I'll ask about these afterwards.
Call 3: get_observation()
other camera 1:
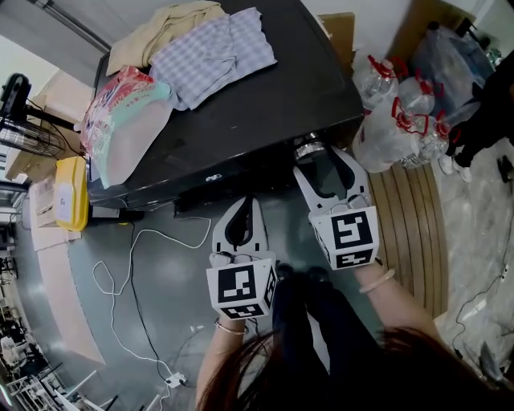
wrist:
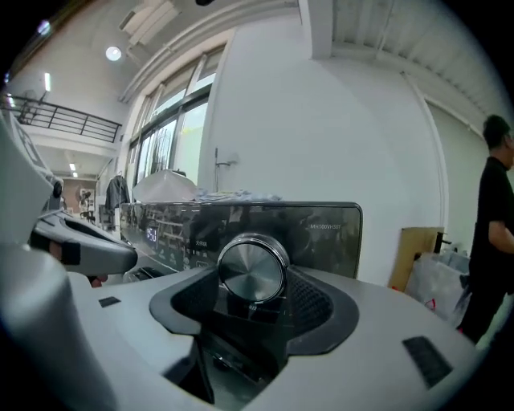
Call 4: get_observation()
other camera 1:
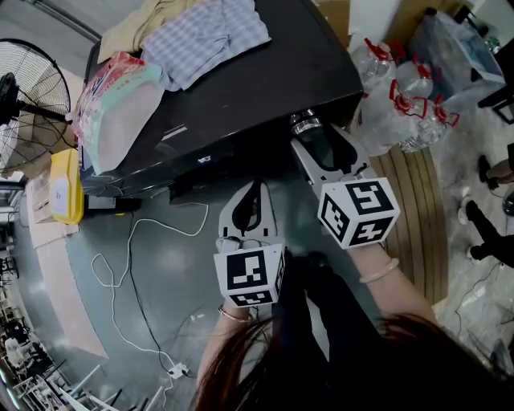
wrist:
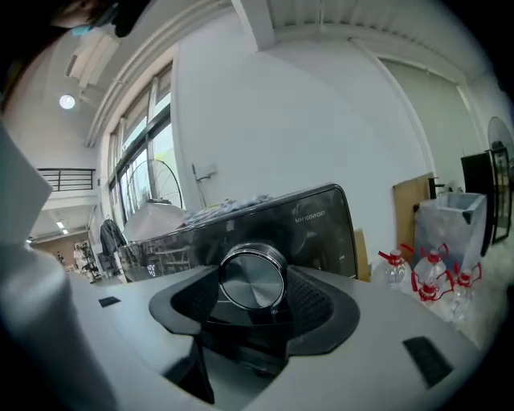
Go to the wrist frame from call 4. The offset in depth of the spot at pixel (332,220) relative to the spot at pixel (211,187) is -32.9 in.
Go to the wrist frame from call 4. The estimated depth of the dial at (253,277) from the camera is 3.8 in.
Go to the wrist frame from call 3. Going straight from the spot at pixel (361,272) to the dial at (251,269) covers 41.6 in.
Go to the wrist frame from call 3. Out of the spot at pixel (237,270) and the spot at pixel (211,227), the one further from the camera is the spot at pixel (211,227).
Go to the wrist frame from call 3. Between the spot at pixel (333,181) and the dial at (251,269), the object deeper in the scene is the spot at pixel (333,181).
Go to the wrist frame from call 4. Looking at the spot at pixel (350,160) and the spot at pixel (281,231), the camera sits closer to the spot at pixel (281,231).
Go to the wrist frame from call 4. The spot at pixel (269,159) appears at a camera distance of 32.2 in.
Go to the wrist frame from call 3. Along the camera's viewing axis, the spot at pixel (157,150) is 68.0 in out.
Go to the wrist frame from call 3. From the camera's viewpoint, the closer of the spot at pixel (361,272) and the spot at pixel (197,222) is the spot at pixel (197,222).
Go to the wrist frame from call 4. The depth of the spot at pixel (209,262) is 4.8 in.
